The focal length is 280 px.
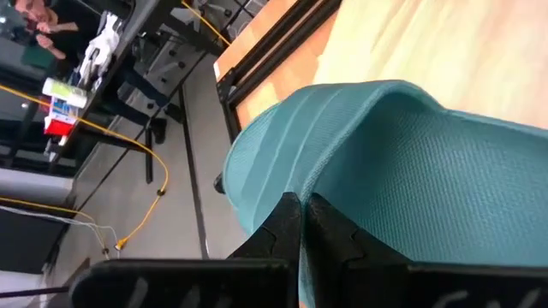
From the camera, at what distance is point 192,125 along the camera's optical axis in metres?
2.351

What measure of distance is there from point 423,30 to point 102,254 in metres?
3.613

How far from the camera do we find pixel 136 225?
261.1 cm

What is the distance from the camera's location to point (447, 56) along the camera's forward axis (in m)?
0.184

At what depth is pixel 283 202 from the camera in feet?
0.305

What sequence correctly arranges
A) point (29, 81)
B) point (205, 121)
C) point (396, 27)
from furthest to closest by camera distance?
point (29, 81), point (205, 121), point (396, 27)

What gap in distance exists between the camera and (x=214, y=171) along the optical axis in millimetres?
1990

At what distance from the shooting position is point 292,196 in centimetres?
9.9

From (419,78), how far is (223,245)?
1719 mm

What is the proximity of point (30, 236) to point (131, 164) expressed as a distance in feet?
6.667

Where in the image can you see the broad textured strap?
(301, 185)

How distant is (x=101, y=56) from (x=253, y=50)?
1.537 m

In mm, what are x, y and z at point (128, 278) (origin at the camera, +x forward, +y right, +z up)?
(34, -19, -15)

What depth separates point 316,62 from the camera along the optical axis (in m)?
0.466

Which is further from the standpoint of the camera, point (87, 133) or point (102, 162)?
point (102, 162)

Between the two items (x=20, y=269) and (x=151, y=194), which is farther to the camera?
(x=20, y=269)

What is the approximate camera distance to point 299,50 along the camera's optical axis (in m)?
0.502

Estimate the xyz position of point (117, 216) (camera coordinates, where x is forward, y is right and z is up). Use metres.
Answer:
(2.956, -1.706, -0.637)
